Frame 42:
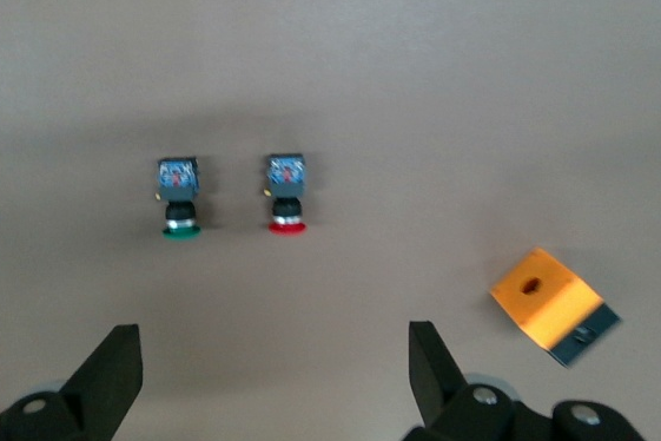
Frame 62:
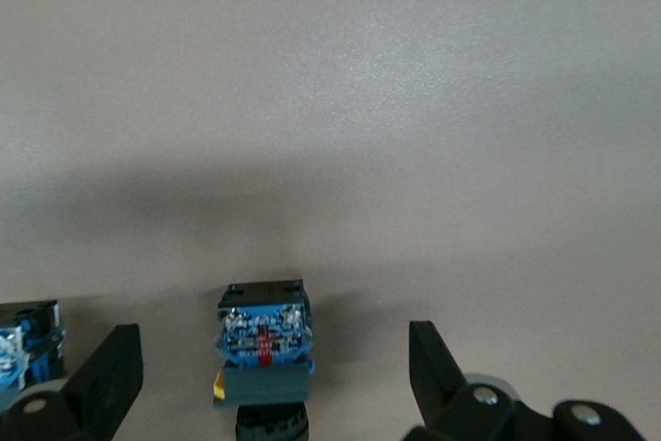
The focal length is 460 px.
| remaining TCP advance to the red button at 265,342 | 7 mm |
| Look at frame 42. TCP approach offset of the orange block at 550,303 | 245 mm |
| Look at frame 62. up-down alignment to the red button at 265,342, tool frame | down by 8 mm |
